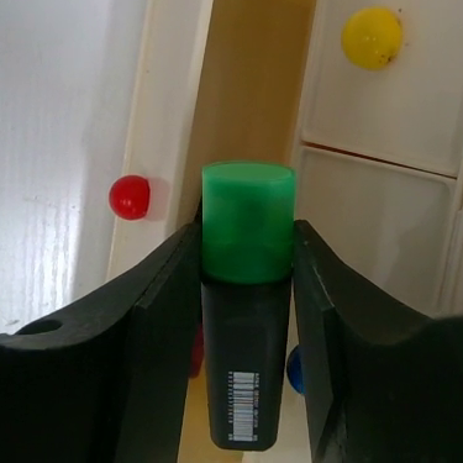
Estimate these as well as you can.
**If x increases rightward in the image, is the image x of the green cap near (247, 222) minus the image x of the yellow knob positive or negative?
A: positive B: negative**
B

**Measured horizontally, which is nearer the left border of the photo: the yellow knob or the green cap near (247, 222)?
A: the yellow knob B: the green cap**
B

